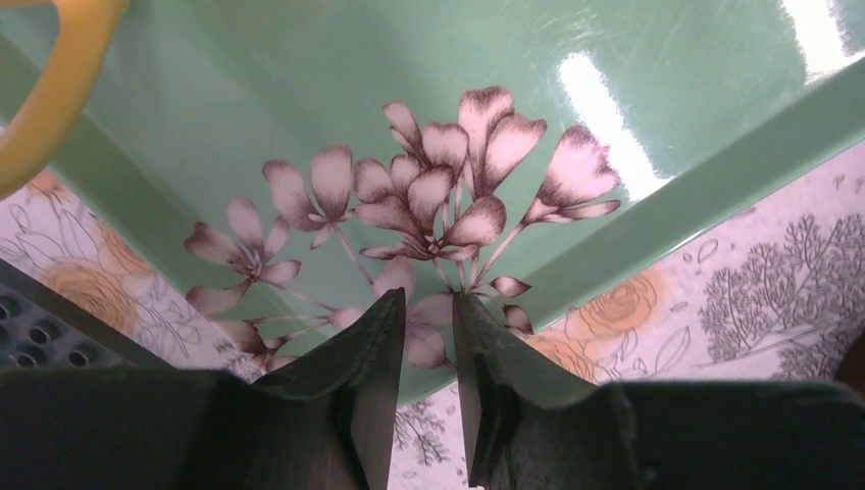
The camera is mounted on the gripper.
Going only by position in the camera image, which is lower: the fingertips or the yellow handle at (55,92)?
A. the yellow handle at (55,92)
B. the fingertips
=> B
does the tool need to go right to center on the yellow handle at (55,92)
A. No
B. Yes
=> A
